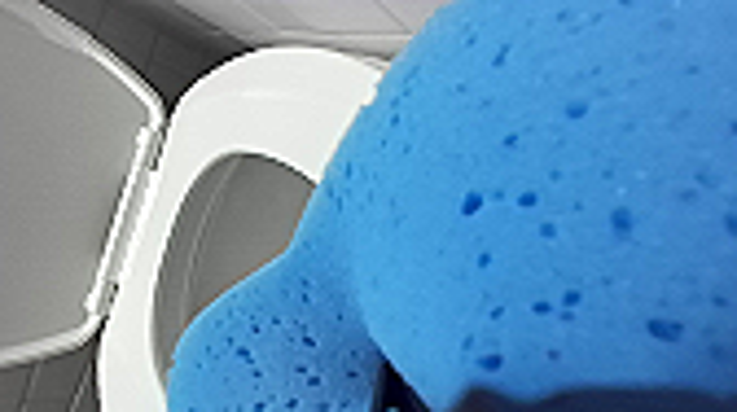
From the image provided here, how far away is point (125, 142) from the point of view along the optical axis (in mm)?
416

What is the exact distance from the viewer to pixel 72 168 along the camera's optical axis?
0.39 metres

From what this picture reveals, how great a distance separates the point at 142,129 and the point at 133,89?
0.04 m

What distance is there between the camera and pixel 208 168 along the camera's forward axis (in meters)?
0.36

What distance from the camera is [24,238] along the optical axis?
0.38m

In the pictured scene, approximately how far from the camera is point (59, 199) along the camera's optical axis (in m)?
0.39

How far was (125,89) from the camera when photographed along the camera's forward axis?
0.41m

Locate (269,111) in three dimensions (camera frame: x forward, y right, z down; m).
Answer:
(0.295, -0.068, -0.075)

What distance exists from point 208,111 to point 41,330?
0.29 meters

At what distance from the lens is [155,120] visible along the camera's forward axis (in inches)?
16.66

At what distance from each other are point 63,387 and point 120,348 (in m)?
0.51

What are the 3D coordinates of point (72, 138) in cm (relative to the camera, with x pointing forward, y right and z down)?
(39.1, -29.3, -7.3)

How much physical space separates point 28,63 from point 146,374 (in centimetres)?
31.4

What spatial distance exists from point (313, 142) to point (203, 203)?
0.20 m

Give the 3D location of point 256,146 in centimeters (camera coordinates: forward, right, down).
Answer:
(30.1, -8.0, -4.9)

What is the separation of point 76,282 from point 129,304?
0.07 m

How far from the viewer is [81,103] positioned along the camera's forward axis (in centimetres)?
39.0

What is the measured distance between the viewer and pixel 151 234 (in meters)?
0.40
